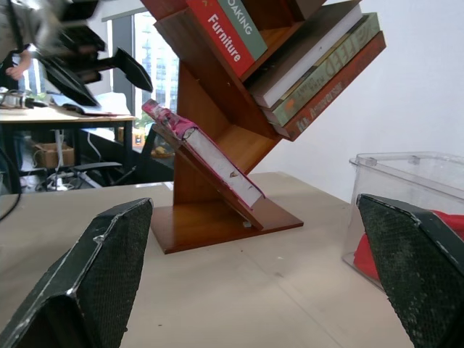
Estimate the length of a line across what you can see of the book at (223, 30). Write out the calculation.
True span: about 3.7 cm
Opposite edges: (211, 39), (233, 25)
Span in the image = sqrt((233 - 211)^2 + (39 - 25)^2) = 26 px
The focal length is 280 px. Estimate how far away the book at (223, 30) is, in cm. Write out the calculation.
Depth = focal length * true span / span in the image = 280 * 3.7 / 26 = 39.8 cm
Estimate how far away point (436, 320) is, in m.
0.064
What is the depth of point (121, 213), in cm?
8.1
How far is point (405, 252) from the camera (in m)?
0.074
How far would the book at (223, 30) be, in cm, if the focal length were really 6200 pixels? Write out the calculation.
Depth = focal length * true span / span in the image = 6200 * 3.7 / 26 = 882.3 cm
